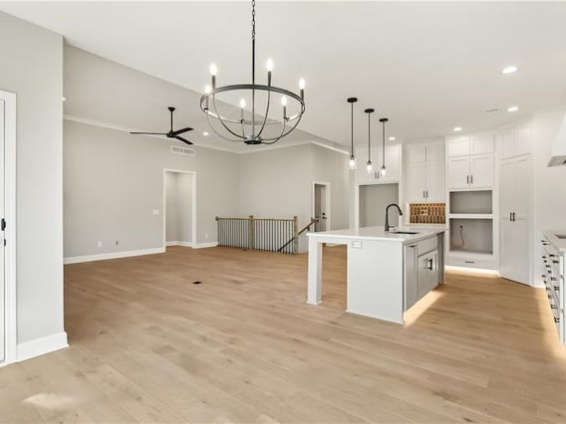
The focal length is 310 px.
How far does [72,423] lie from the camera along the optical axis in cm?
173

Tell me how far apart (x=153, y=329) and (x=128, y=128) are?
593 centimetres

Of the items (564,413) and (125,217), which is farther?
(125,217)

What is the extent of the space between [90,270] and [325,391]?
18.0ft

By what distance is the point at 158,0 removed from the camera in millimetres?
2296

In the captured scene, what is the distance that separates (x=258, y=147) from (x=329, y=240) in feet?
20.7

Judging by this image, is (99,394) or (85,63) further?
(85,63)

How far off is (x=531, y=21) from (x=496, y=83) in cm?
140

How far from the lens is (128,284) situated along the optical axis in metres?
4.87

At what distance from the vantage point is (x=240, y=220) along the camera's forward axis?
9456mm

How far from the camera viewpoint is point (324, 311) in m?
3.70

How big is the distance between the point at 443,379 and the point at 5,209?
3.53 meters

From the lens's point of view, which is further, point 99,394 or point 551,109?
point 551,109

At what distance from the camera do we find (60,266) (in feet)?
8.88

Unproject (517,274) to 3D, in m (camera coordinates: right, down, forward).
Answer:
(4.00, 1.06, 5.33)

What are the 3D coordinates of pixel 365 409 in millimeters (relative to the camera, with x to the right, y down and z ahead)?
(496, 1197, 1874)

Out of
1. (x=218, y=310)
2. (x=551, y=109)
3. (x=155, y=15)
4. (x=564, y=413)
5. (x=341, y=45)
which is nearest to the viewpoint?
(x=564, y=413)

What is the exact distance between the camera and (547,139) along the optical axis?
490 cm

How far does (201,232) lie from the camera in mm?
9335

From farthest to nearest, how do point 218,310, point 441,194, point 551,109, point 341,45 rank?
point 441,194 > point 551,109 > point 218,310 > point 341,45

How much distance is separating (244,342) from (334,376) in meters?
0.92

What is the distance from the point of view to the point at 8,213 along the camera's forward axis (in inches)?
93.9

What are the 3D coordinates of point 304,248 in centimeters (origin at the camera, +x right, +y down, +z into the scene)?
(60, 103, 875)
